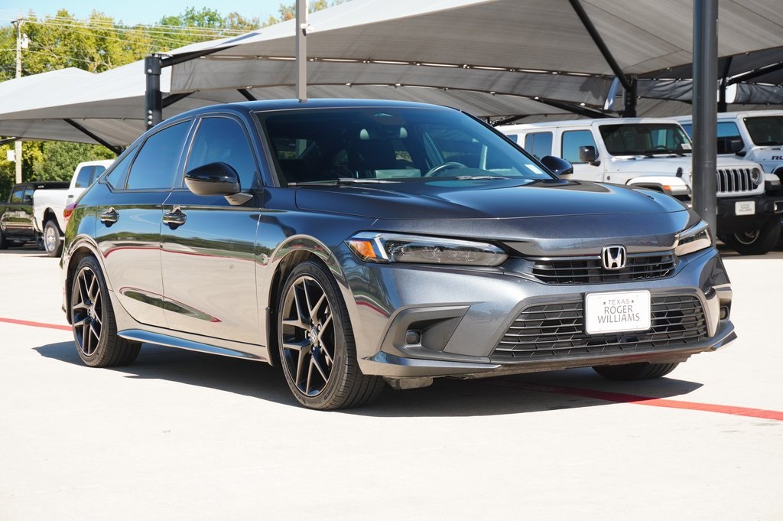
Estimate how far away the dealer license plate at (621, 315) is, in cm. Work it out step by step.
Endpoints: (584, 314), (651, 310)
Real size ≈ 25.6 cm
Size in pixels = √((651 − 584)² + (314 − 310)²) = 67 px
Focal length ≈ 1580 px
Depth = focal length × real size / size in pixels = 1580 × 25.6 / 67 = 603.7 cm
